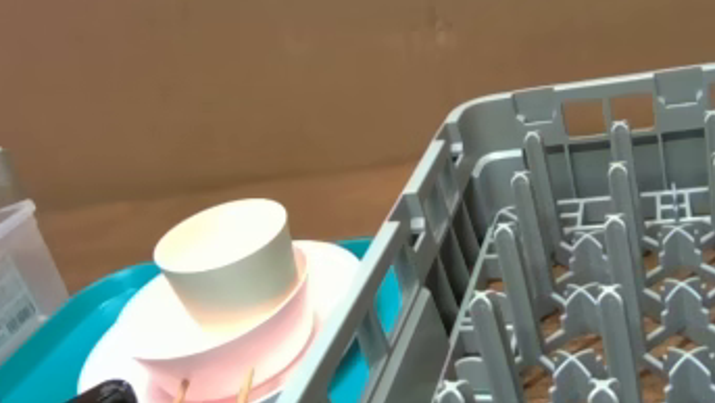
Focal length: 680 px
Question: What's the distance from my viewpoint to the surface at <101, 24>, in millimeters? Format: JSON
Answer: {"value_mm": 702}

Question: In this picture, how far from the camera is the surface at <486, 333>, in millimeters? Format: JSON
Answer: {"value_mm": 278}

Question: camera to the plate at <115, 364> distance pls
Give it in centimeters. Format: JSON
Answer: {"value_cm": 44.6}

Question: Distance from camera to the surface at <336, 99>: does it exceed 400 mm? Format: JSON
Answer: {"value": true}

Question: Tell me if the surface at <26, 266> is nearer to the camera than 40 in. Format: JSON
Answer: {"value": true}

